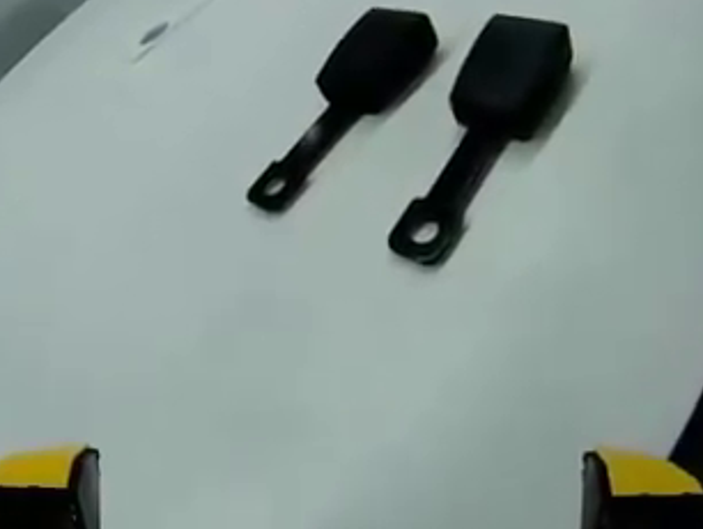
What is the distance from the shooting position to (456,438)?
0.570 feet

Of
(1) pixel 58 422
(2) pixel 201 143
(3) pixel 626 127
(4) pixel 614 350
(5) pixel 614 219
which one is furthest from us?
(2) pixel 201 143

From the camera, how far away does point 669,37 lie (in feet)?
0.77

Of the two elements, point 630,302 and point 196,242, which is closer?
point 630,302

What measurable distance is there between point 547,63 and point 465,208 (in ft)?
0.28

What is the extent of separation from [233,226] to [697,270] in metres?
0.24

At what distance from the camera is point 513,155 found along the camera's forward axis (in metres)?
0.23

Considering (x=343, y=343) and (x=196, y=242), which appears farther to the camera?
(x=196, y=242)

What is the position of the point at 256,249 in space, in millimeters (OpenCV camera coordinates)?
(-51, -8, 257)

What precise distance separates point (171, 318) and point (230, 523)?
0.12m

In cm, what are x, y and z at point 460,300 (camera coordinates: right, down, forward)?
(4.6, 1.5, 20.3)

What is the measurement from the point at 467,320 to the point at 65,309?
0.26m

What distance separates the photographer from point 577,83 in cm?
24.0

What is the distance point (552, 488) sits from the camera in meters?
0.15

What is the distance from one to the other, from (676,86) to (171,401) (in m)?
0.32

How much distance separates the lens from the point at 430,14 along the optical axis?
1.053 feet

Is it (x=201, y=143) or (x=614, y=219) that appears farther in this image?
(x=201, y=143)

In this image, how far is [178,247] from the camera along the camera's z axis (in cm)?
28.0

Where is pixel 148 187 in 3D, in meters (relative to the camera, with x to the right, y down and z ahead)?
(-0.145, -0.053, 0.325)

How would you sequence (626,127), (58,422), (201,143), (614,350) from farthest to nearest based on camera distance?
1. (201,143)
2. (58,422)
3. (626,127)
4. (614,350)

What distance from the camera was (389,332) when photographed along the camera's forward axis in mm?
206

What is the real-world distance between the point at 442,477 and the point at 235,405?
0.320ft

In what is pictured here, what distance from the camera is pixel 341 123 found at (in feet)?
0.92
